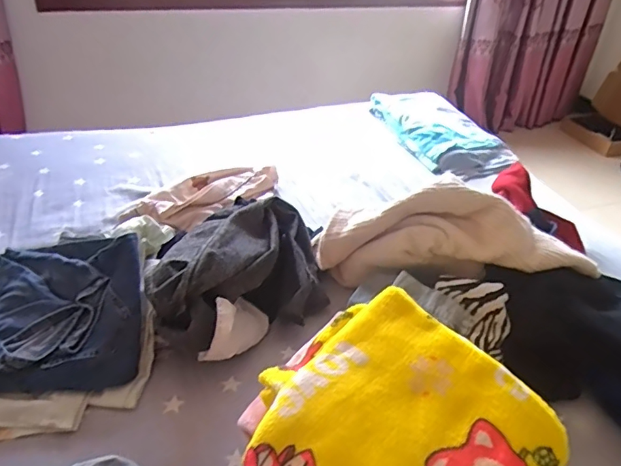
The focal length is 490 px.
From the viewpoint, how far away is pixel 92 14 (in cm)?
200.6

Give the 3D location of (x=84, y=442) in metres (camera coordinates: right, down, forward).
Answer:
(-0.314, 0.291, 0.680)

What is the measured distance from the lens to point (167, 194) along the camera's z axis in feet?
3.758

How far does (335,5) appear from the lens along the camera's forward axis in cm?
267.1

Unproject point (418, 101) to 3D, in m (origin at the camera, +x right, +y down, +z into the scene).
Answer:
(0.382, -0.465, 1.725)

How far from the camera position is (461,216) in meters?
0.838

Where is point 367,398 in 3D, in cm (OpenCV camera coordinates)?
(6.4, 18.6, 55.1)

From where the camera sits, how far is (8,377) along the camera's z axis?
718 mm

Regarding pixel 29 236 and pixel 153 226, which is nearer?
pixel 153 226

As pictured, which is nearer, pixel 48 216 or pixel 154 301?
pixel 154 301

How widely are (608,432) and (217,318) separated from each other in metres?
0.607

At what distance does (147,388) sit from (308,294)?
0.306m

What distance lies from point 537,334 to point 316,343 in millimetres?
379

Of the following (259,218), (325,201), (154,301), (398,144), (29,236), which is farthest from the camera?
(398,144)

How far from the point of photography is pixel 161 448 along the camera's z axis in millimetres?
687

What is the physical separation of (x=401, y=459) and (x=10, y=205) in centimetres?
103.7

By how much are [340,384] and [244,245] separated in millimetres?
351

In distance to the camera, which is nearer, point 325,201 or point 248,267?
point 248,267

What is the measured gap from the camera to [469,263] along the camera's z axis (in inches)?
33.18

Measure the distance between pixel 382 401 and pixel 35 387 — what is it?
0.511m

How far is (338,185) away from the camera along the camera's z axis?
4.232ft

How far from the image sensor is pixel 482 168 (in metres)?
1.382

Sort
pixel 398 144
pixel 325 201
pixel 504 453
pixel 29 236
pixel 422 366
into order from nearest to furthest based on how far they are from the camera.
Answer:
pixel 504 453 → pixel 422 366 → pixel 29 236 → pixel 325 201 → pixel 398 144
